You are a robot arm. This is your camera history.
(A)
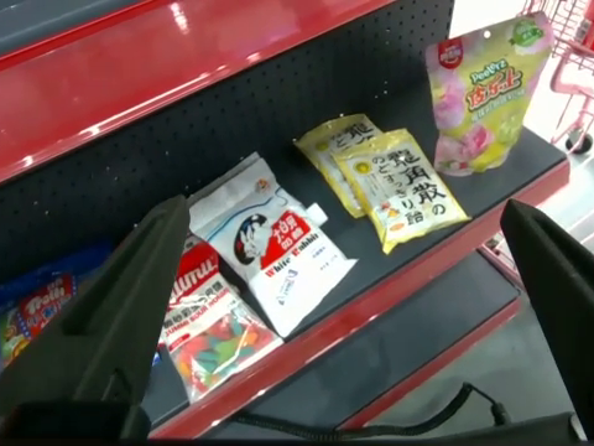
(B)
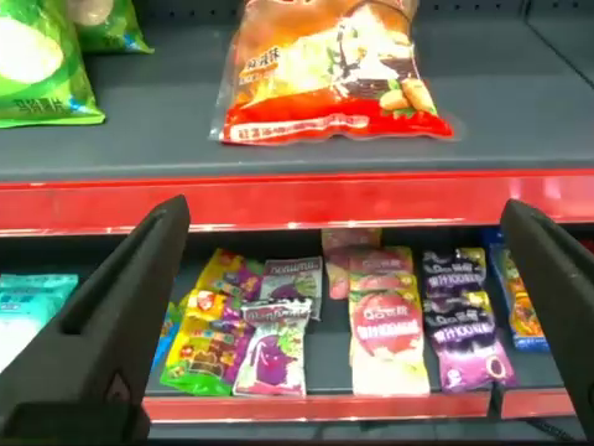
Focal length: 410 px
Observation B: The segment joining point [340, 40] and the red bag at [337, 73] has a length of 2.4 centimetres.
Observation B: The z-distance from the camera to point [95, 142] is 32.7 centimetres.
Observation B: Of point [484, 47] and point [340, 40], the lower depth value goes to point [340, 40].
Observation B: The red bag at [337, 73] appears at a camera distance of 29.8 centimetres.
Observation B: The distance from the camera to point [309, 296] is 67.4 centimetres.
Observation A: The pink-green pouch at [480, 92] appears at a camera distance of 52.4 centimetres.
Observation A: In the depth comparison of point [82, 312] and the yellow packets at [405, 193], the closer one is point [82, 312].
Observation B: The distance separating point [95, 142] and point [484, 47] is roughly 38.8 centimetres.
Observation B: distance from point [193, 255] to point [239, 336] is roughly 18.7 centimetres
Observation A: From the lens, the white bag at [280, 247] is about 53.8 centimetres away.
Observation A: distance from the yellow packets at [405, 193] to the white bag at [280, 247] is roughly 19.3 centimetres
